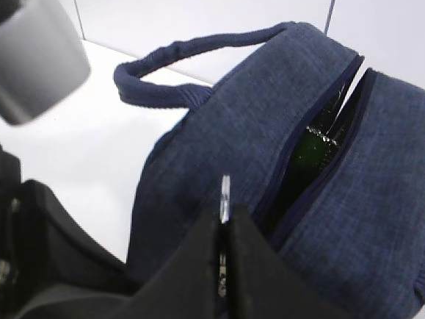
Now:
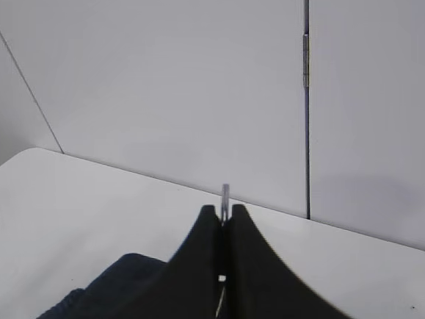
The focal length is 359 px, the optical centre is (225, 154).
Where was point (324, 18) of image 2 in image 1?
out of view
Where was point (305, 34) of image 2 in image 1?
out of view
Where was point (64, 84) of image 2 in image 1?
out of view
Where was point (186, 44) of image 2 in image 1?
out of view
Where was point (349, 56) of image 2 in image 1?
out of view
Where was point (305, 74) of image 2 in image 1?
out of view
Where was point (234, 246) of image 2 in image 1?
on the gripper
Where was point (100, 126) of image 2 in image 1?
[135, 14]
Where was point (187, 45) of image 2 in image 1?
out of view
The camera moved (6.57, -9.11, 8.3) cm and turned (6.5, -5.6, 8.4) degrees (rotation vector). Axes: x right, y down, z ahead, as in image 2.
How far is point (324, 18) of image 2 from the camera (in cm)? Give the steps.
Match in image 1: out of view, so can't triangulate
Depth by eye ≈ 26.7 cm
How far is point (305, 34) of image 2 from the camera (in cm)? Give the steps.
Match in image 1: out of view, so can't triangulate
Depth by eye ≈ 28.1 cm
